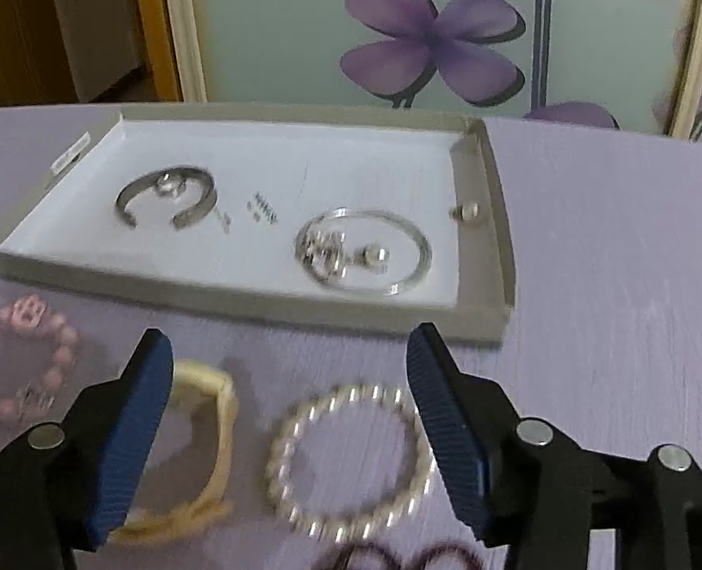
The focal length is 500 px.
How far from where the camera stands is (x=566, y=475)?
72 millimetres

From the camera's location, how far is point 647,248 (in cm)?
27.9

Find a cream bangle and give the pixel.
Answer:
(203, 446)

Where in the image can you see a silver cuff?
(166, 187)

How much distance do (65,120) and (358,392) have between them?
1.315 ft

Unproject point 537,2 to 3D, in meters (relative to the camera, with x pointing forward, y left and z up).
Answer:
(0.595, -0.279, 0.385)

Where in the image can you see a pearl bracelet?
[349, 462]

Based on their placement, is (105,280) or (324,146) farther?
(324,146)

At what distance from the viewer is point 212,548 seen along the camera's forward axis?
0.163m

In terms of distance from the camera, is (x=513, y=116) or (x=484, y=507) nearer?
(x=484, y=507)

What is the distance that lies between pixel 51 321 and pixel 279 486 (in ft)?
0.482

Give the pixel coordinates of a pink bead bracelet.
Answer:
(7, 365)

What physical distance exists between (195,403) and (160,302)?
61 millimetres

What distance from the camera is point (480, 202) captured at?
301mm

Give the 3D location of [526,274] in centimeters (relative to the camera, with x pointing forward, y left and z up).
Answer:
(26.6, -9.7, 0.4)

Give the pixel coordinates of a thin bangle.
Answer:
(366, 247)

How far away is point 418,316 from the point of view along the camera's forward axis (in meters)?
0.219

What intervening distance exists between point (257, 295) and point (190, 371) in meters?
0.055

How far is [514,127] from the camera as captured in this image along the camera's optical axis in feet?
1.272

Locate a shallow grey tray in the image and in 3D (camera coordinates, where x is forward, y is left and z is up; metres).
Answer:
(496,234), at (0.271, -0.081, 0.026)

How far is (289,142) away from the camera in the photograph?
361 mm

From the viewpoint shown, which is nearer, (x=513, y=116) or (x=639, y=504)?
(x=639, y=504)

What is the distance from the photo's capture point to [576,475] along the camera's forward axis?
7.2 centimetres
